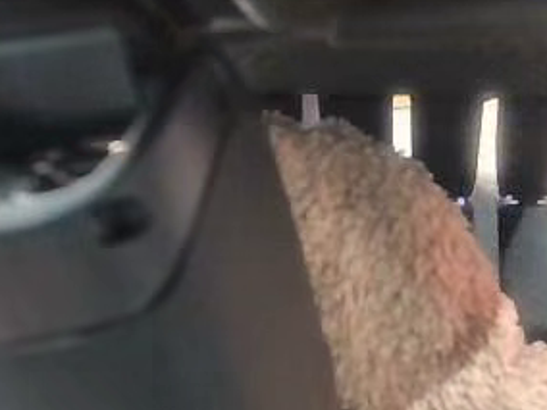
A string stretched from the spot at pixel (432, 403) to the spot at pixel (56, 79) would measure 6.5 centimetres.
In the real scene, the spot at pixel (278, 376) and the spot at pixel (234, 364) are separated by 0.8 centimetres, point to point.
The spot at pixel (56, 79) is at a depth of 6.0 centimetres.
The distance from the spot at pixel (386, 153) to the spot at pixel (303, 201) is 1.6 centimetres.
